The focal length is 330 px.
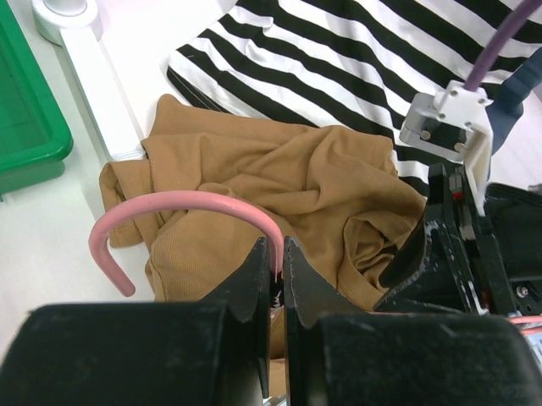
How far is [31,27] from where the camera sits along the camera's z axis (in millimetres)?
325

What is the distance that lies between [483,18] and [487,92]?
83 millimetres

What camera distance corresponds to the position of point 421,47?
386 mm

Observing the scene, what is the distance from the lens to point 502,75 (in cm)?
37.8

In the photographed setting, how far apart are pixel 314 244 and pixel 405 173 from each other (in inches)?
5.52

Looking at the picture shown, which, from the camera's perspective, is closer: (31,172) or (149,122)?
(31,172)

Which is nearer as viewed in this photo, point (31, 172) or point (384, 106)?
point (31, 172)

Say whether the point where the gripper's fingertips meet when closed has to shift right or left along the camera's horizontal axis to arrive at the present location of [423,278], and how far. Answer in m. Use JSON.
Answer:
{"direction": "right", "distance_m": 0.101}

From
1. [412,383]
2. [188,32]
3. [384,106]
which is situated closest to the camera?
[412,383]

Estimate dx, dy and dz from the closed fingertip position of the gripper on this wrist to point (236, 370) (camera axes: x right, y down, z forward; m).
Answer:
(-0.007, 0.005, -0.101)

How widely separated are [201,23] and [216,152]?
0.203m

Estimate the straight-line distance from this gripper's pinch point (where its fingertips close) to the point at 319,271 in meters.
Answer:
0.173

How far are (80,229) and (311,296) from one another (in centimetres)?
26.0

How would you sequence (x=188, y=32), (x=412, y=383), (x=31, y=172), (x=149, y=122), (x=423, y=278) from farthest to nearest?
(x=188, y=32)
(x=149, y=122)
(x=31, y=172)
(x=423, y=278)
(x=412, y=383)

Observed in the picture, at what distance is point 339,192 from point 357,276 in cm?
8.5

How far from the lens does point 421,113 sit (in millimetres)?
187

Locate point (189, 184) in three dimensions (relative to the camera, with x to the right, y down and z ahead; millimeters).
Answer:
(-73, -16, 282)

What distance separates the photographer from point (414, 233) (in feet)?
0.882

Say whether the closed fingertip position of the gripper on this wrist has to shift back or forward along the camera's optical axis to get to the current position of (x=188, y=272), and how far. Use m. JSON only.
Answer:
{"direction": "forward", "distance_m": 0.101}

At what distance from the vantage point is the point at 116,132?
0.971 feet

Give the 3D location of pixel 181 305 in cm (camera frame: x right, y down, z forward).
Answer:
(-1.0, 1.1, 3.5)

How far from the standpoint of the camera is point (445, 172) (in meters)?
0.227

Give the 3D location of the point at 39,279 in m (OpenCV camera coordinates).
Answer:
(-0.184, 0.059, 0.255)

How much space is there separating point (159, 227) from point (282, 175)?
125 mm

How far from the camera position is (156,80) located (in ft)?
1.150

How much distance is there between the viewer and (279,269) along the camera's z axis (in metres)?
0.108

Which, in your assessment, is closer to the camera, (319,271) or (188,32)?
(319,271)
